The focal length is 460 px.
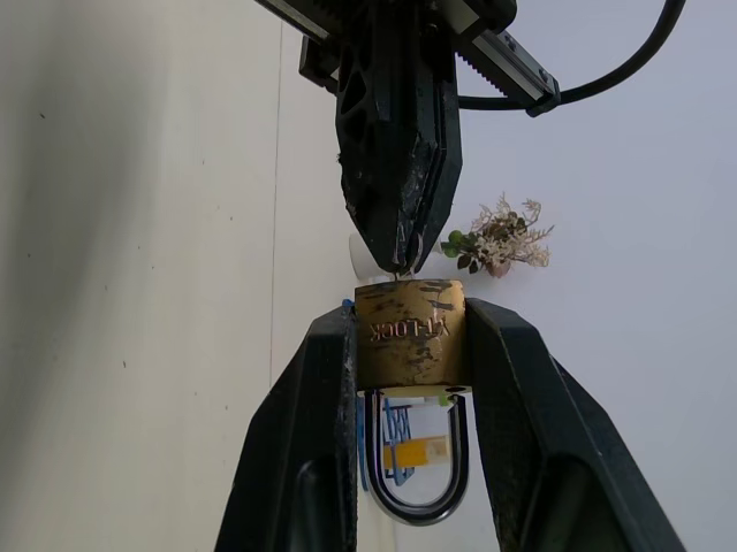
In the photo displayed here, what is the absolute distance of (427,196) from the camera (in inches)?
4.18

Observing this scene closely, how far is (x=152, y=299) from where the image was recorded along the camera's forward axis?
0.808ft

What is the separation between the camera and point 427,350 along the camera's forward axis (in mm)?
92

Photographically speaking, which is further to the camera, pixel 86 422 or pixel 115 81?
pixel 115 81

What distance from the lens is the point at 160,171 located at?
272 millimetres

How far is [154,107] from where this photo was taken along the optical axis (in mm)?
278

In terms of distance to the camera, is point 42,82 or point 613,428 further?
point 42,82

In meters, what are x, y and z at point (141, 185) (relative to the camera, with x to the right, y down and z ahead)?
(-0.125, -0.051, 0.254)

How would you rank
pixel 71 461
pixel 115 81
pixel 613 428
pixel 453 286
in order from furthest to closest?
pixel 115 81, pixel 71 461, pixel 453 286, pixel 613 428

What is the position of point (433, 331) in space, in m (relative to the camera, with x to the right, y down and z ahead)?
(0.015, 0.012, 0.093)

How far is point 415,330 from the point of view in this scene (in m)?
0.093

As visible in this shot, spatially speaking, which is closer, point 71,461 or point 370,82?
point 370,82

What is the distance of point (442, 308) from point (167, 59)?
292 mm

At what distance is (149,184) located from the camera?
0.261 m

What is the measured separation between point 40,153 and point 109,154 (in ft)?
0.140

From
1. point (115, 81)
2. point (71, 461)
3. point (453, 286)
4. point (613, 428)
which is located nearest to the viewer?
point (613, 428)

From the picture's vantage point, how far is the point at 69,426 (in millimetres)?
183

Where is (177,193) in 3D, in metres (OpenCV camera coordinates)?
(-0.116, -0.051, 0.284)

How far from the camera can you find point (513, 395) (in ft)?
0.225

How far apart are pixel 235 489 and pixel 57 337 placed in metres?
0.164

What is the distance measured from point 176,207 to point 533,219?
0.606 metres

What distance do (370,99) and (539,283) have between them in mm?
682

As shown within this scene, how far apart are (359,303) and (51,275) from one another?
15.7 cm
